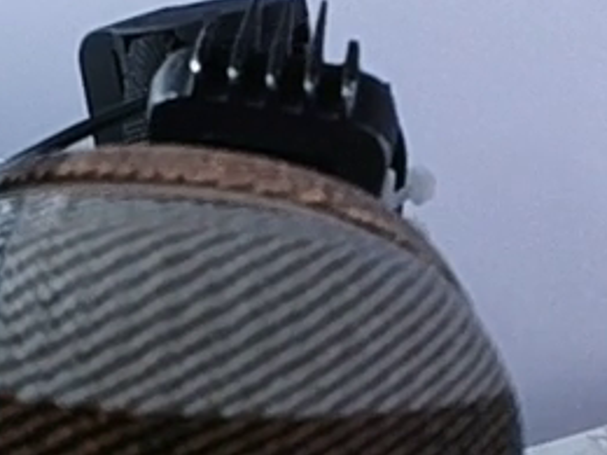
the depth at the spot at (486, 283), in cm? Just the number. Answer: 74.4
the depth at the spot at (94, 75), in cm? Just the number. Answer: 24.1
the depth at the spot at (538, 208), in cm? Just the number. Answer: 73.1
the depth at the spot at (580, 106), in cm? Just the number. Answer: 71.0
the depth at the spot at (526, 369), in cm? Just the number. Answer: 77.7
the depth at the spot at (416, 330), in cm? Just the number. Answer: 6.5
